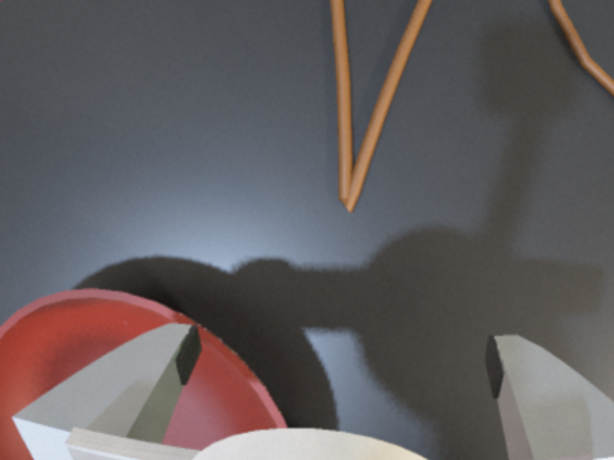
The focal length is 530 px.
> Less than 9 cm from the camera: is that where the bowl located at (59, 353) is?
no
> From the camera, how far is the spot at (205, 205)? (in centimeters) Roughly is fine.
approx. 21 cm
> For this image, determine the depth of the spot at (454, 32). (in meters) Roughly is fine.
approx. 0.20 m
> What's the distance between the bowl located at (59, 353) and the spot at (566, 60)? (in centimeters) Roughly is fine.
approx. 25 cm
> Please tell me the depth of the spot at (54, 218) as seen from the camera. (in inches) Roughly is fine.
approx. 9 in
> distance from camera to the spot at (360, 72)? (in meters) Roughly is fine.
approx. 0.21 m
